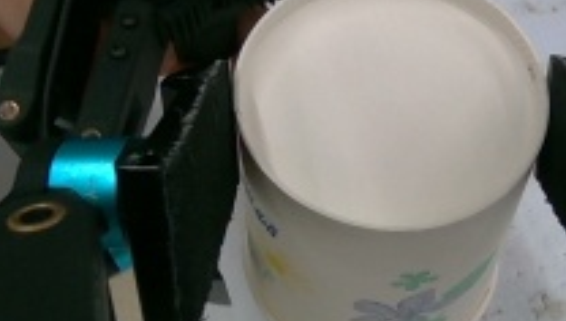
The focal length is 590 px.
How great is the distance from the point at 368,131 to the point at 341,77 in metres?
0.01

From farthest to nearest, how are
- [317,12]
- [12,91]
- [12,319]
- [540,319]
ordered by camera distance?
1. [540,319]
2. [12,91]
3. [317,12]
4. [12,319]

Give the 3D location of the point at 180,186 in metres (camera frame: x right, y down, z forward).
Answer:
(-0.013, 0.003, 0.079)

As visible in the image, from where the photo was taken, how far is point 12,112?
0.15m

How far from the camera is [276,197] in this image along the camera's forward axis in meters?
0.10

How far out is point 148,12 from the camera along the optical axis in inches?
6.48

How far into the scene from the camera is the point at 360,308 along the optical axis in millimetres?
107

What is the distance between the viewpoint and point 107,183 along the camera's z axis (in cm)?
7.7

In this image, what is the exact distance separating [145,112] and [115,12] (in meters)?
0.03

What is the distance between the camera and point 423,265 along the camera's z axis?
96 millimetres

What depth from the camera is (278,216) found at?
100 millimetres

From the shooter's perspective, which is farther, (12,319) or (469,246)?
(469,246)

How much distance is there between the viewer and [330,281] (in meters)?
0.10

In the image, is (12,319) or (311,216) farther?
(311,216)

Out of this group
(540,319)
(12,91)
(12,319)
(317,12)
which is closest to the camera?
(12,319)

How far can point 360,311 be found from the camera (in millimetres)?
108

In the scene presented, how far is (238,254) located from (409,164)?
208 millimetres

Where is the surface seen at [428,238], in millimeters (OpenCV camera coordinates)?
(22, 12, 90)

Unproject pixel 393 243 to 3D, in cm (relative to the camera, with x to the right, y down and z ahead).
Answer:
(1.7, 1.3, 9.0)

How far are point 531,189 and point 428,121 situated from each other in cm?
22.3

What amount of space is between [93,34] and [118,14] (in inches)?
0.44

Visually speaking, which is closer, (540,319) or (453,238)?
(453,238)

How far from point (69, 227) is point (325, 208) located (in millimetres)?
38
